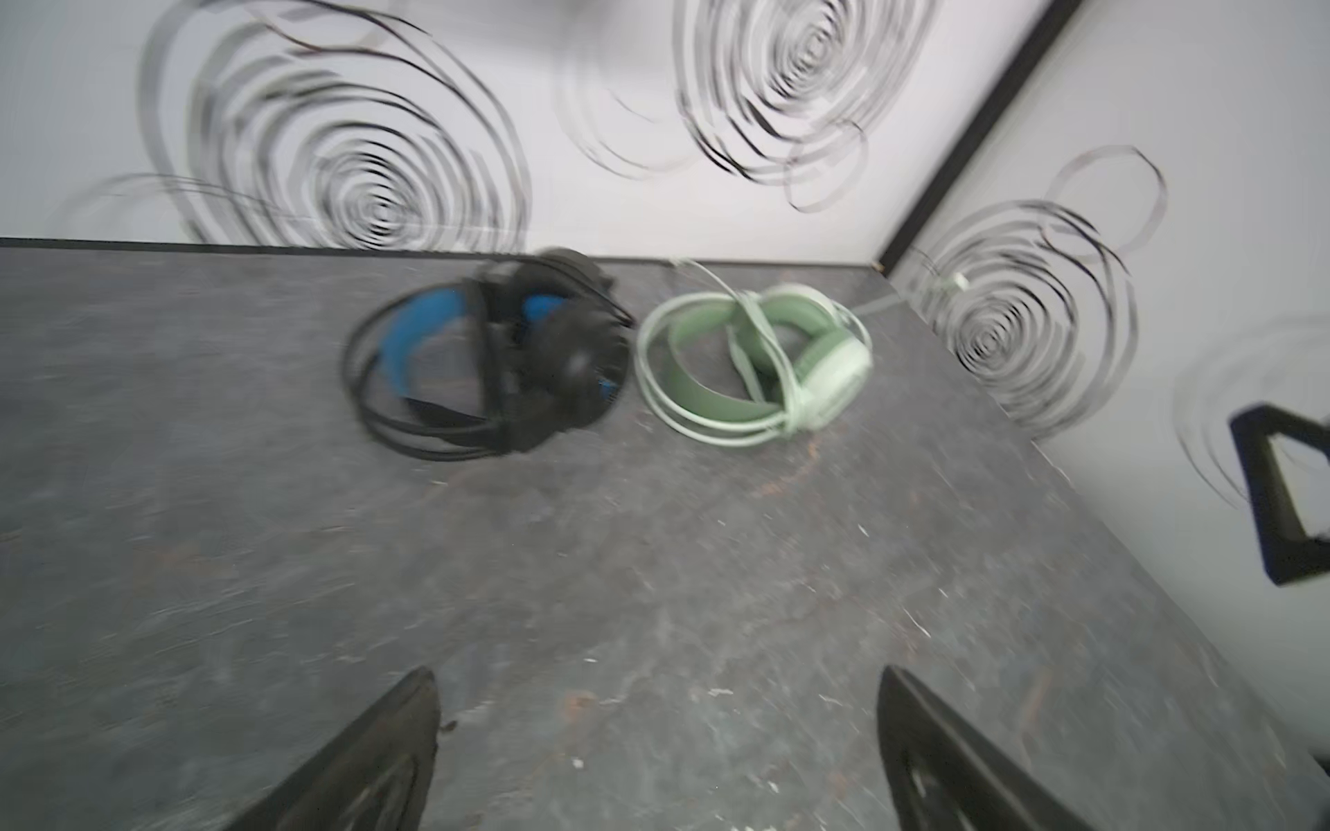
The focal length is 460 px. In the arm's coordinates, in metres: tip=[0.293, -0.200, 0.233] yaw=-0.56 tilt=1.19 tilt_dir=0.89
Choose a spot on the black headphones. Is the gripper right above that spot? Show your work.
Black headphones: pixel (547, 318)
Spot straight below the gripper: (543, 792)
Error right in the image ≈ -0.046 m
Error up in the image ≈ 0.263 m
Image right, in the arm's axes = (cos(yaw), sin(yaw)) = (cos(-0.56), sin(-0.56)) = (0.847, -0.531)
Image up, in the arm's axes = (-sin(yaw), cos(yaw)) = (0.531, 0.847)
Move = error right × image right + error up × image up = -0.046 × (0.847, -0.531) + 0.263 × (0.531, 0.847) = (0.101, 0.247) m
Goal = tip + move = (0.293, -0.200) + (0.101, 0.247) = (0.394, 0.047) m
Distance to move = √(0.101² + 0.247²) = 0.267 m
Lined up (within 0.02 m)? 0.267 ≥ 0.02, so no
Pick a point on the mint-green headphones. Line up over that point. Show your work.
Mint-green headphones: pixel (819, 382)
Spot straight below the gripper: (543, 792)
Error right in the image ≈ 0.201 m
Error up in the image ≈ 0.280 m
Image right, in the arm's axes = (cos(yaw), sin(yaw)) = (cos(-0.56), sin(-0.56)) = (0.847, -0.531)
Image up, in the arm's axes = (-sin(yaw), cos(yaw)) = (0.531, 0.847)
Move = error right × image right + error up × image up = 0.201 × (0.847, -0.531) + 0.280 × (0.531, 0.847) = (0.319, 0.130) m
Goal = tip + move = (0.293, -0.200) + (0.319, 0.130) = (0.612, -0.070) m
Distance to move = √(0.319² + 0.130²) = 0.344 m
Lined up to begin with (within 0.02 m)? 0.344 ≥ 0.02, so no
